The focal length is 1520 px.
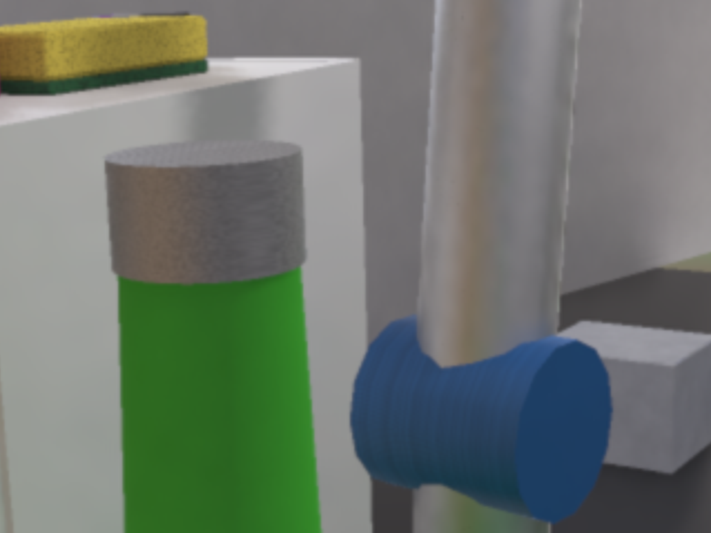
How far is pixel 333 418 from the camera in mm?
745

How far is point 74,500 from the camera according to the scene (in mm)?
559

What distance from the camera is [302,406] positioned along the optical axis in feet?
0.76

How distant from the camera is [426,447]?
576 mm

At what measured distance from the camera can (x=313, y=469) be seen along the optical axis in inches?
9.30

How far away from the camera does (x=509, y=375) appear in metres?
0.56

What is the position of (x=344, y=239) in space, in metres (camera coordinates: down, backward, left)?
(-0.013, -0.743, 0.006)

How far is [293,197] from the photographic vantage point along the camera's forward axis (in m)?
0.23

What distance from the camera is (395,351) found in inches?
23.34

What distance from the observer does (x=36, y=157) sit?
20.75 inches
